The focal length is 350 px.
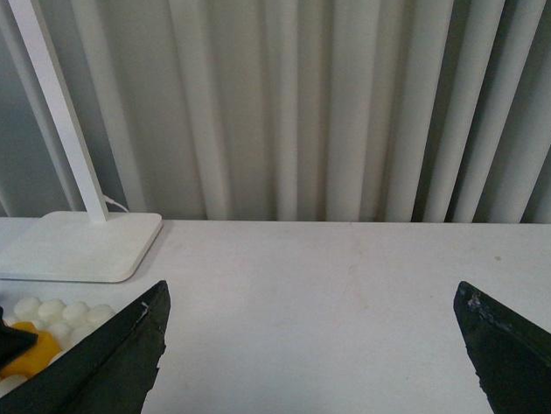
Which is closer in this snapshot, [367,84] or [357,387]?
[357,387]

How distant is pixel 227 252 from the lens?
20.45 inches

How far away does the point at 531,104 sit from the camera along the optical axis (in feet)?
1.630

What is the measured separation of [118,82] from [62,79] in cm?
10.4

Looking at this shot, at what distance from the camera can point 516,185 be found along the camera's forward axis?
21.69 inches

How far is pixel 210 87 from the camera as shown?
21.05 inches

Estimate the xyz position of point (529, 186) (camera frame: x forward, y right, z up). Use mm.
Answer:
(548, 404, 32)

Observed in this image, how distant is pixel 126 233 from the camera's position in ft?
1.771

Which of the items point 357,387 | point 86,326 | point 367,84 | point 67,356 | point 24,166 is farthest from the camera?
point 24,166

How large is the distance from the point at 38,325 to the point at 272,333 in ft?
0.843

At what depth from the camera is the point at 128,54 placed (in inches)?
21.22

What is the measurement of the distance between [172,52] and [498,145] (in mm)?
534

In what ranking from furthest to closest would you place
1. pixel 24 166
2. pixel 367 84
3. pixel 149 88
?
1. pixel 24 166
2. pixel 149 88
3. pixel 367 84

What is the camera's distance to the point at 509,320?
79 mm

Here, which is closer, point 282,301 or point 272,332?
point 272,332

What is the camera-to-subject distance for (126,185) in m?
0.631

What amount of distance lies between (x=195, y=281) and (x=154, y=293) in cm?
39.0

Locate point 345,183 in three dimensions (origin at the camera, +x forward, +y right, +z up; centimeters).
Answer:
(58.5, 11.8, 3.9)

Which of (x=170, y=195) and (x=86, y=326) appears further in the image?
(x=170, y=195)

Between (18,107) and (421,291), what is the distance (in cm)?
69.1

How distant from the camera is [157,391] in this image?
0.329 m

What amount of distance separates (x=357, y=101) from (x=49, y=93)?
42.5 centimetres

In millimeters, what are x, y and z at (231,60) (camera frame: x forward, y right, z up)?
(534, -67, 223)
